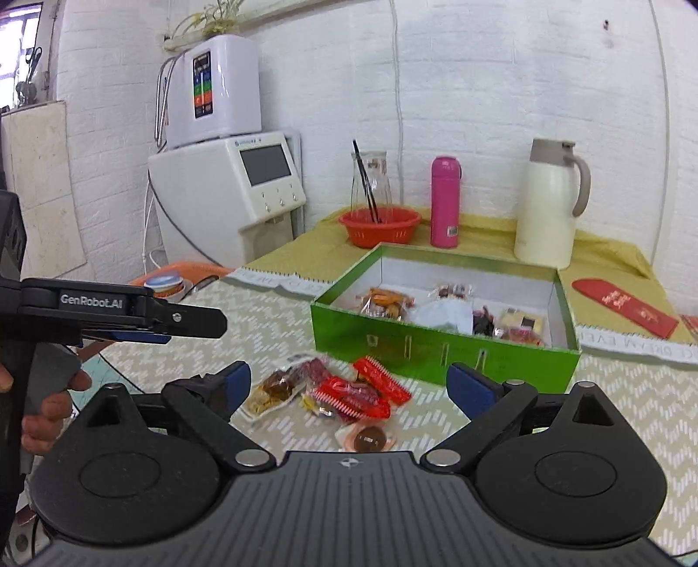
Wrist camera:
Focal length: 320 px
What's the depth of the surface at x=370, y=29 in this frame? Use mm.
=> 629
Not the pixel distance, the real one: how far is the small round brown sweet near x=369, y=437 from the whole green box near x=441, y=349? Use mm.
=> 107
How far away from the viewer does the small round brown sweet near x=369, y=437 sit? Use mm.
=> 248
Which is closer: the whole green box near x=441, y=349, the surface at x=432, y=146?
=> whole green box near x=441, y=349
